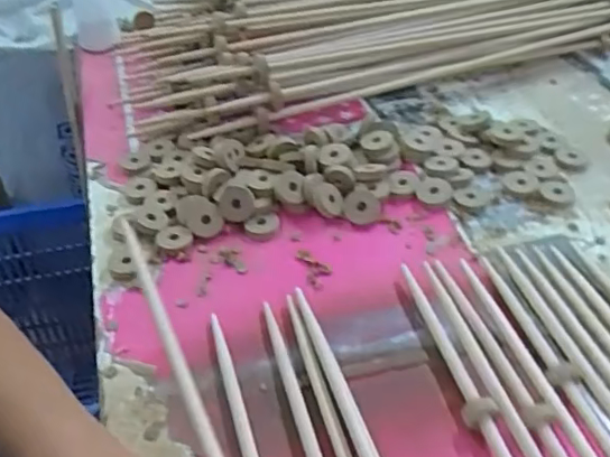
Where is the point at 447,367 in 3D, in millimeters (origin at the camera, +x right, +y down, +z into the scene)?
(110, 108, 503)

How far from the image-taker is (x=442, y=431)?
466 millimetres

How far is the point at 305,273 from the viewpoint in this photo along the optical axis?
593 millimetres

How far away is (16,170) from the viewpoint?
125.9 cm

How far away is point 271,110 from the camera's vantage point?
0.761m

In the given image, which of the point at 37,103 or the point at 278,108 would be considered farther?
the point at 37,103

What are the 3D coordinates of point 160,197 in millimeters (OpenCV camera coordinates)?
(-152, -33, 674)

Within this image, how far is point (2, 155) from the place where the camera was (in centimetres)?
124.2

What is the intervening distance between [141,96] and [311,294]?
447 mm

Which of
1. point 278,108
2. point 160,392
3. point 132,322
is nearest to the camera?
point 160,392

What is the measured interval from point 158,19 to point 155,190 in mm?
437

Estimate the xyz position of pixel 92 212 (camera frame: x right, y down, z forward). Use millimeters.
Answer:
(-228, -17, 683)

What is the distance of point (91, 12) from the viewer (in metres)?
1.002

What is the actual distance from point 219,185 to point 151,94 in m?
0.275

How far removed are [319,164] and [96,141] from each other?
315mm

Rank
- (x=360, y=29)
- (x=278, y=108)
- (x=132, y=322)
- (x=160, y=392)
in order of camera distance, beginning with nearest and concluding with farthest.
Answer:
(x=160, y=392) → (x=132, y=322) → (x=278, y=108) → (x=360, y=29)

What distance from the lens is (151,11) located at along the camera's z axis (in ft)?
3.397

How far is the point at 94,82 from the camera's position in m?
0.912

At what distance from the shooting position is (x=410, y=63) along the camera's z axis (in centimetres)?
81.2

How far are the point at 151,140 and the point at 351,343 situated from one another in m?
0.394

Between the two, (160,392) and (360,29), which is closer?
(160,392)

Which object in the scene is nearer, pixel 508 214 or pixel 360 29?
pixel 508 214

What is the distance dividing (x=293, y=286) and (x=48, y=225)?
739mm
